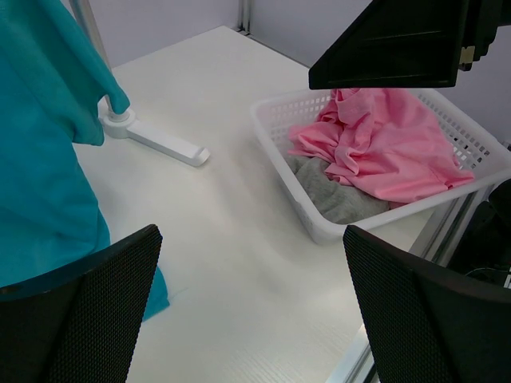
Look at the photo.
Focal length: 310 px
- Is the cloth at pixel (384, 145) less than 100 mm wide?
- No
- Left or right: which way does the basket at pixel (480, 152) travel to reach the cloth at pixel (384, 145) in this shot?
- Left
